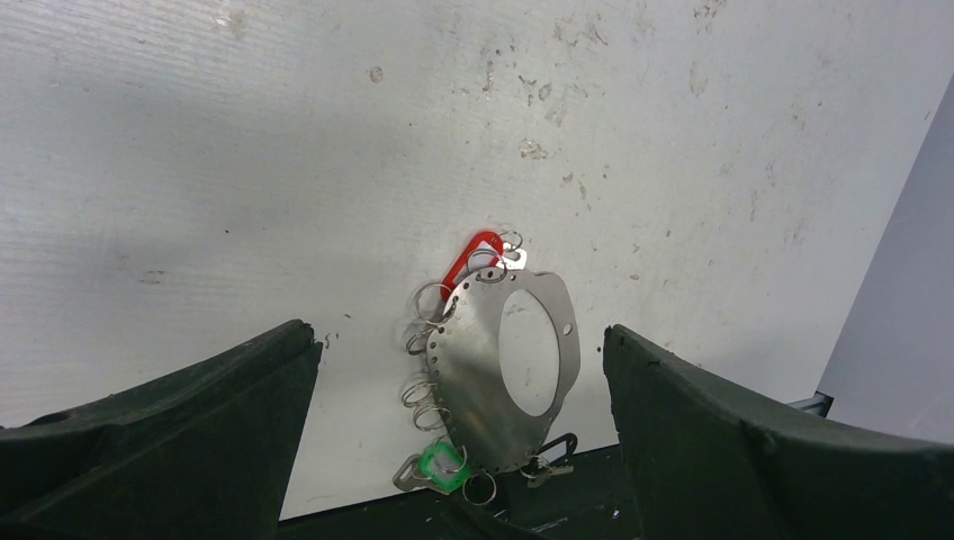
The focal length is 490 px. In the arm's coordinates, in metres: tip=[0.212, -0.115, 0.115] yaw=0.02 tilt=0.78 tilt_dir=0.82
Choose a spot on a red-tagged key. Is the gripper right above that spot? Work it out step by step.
Red-tagged key: at (485, 241)
Going straight down, the gripper lands at: (337, 244)
Gap right in the image ≈ 0.085 m
Gap up in the image ≈ -0.011 m
Image right, in the arm's axes = (cos(yaw), sin(yaw)) = (cos(0.02), sin(0.02)) = (1.000, 0.020)
Image up, in the arm's axes = (-sin(yaw), cos(yaw)) = (-0.020, 1.000)
Move = gap right × image right + gap up × image up = 0.085 × (1.000, 0.020) + (-0.011) × (-0.020, 1.000) = (0.085, -0.009) m
Target = tip + move = (0.212, -0.115) + (0.085, -0.009) = (0.297, -0.124) m
Distance to move = √(0.085² + (-0.009)²) = 0.085 m
Lined up (within 0.02 m)? 0.085 ≥ 0.02, so no
